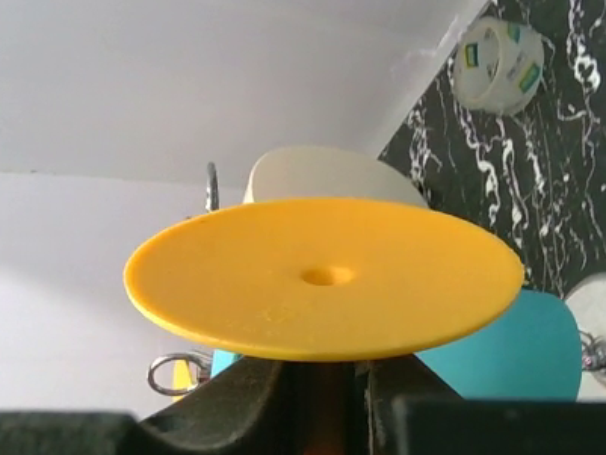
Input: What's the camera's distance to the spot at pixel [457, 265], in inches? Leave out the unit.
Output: 4.4
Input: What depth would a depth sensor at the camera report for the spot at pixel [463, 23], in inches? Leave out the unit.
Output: 28.7
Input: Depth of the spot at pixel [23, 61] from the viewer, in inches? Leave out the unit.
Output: 30.3
